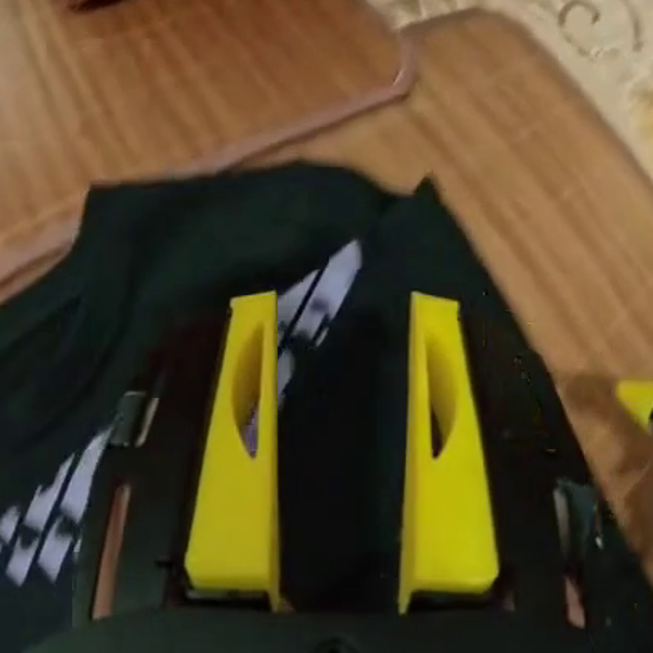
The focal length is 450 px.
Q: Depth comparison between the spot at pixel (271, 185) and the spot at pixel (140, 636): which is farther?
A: The spot at pixel (271, 185).
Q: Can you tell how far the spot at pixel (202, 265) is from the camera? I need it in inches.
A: Approximately 10.3 inches.
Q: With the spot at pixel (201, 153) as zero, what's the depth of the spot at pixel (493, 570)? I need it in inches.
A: Approximately -9.2 inches.
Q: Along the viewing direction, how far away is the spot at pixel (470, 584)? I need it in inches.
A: Approximately 2.4 inches.
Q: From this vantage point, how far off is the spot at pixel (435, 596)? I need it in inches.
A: Approximately 2.5 inches.
